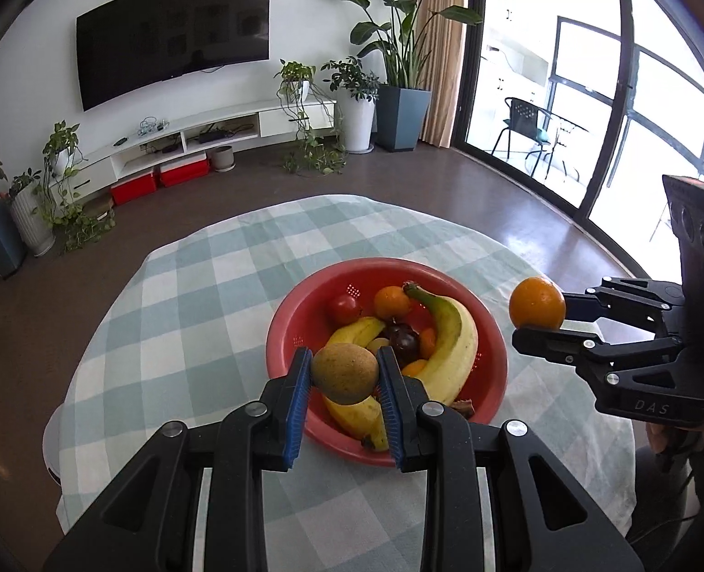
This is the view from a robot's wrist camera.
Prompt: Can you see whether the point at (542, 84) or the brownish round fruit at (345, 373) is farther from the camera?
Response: point at (542, 84)

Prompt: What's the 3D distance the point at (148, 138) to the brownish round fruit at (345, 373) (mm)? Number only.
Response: 1804

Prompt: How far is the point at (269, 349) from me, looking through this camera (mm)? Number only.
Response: 198

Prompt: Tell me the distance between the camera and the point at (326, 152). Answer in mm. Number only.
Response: 1674

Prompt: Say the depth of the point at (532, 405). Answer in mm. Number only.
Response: 221

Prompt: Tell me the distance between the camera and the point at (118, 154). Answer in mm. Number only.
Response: 1162

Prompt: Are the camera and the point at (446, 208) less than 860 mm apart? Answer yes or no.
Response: No.

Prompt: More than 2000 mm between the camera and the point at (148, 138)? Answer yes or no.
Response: No.

